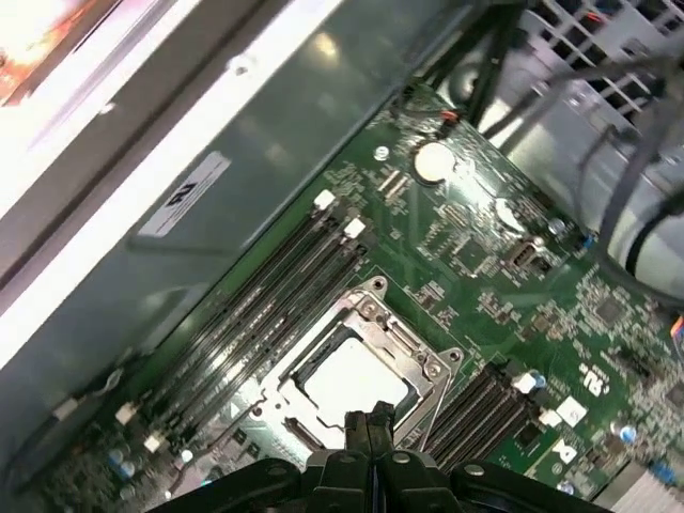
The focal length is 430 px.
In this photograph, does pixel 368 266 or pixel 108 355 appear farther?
pixel 368 266

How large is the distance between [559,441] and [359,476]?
7.06 inches

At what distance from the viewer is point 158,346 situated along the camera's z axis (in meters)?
0.231

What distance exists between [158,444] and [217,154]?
0.549 ft

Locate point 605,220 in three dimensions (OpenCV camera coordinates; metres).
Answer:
(0.119, -0.019, 0.188)

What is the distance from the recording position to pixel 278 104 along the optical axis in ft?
0.404

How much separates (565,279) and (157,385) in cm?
22.9

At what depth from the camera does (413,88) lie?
22.4cm

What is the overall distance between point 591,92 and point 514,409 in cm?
18.0

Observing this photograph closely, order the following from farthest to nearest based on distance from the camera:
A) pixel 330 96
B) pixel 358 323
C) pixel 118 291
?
1. pixel 358 323
2. pixel 330 96
3. pixel 118 291

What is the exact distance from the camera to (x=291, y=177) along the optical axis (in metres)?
0.199

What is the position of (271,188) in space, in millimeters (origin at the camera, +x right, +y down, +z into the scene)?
(-30, -32, 186)

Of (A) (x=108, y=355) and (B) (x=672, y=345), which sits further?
(B) (x=672, y=345)

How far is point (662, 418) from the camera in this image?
0.227 meters

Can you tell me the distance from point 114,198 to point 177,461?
0.660ft

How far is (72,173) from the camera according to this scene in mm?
77

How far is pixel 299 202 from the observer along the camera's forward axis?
0.753ft

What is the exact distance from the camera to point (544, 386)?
221 millimetres

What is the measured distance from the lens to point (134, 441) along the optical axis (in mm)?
231

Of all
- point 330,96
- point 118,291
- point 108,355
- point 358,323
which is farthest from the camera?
point 358,323

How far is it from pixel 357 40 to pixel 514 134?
14.4 centimetres

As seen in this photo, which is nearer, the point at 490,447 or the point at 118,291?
the point at 118,291

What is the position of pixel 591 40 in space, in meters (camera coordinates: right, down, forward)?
(0.125, -0.111, 0.209)
